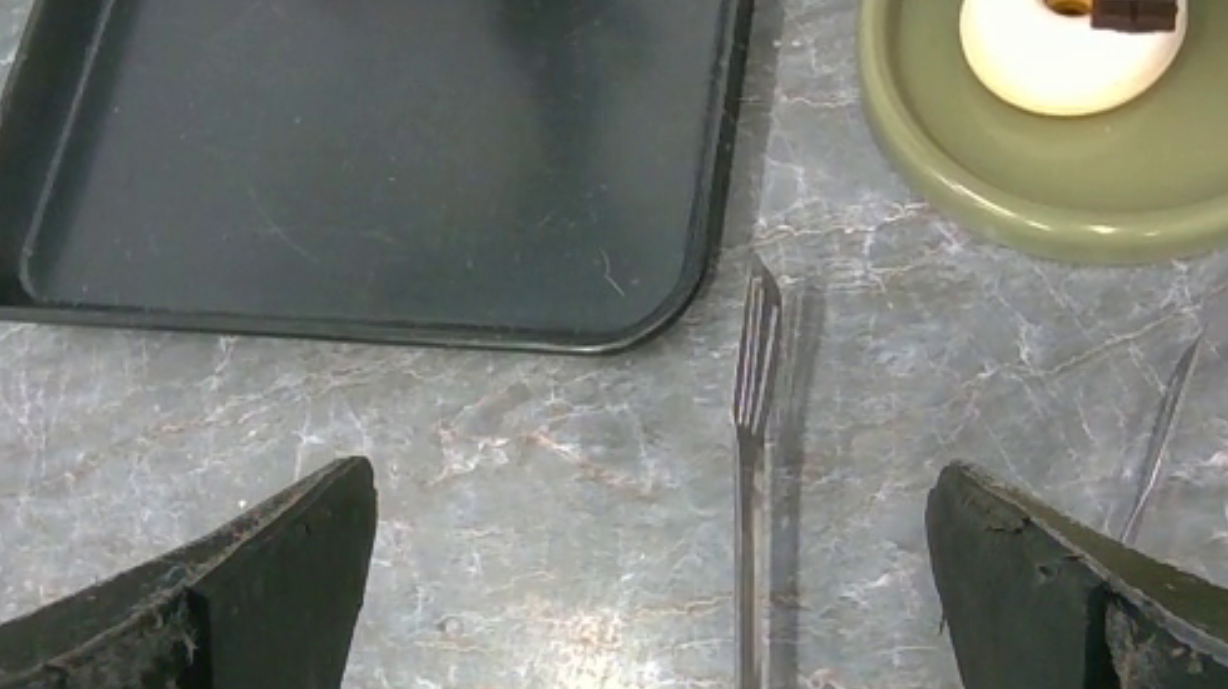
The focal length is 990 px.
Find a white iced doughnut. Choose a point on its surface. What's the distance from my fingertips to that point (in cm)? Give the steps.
Where the fingertips would meet: at (645, 485), depth ≈ 14.9 cm
White iced doughnut: at (1073, 16), depth ≈ 30.7 cm
Forward = object depth - fingertip depth = 30.7 - 14.9 = 15.8 cm
Right of the fingertips ≈ 13.2 cm
Down from the fingertips ≈ -12.9 cm
Total distance = √(forward² + right² + down²) = √(15.8² + 13.2² + (-12.9)²) = 24.3 cm
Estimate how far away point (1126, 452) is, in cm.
29.0
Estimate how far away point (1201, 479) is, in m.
0.28
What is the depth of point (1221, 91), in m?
0.31
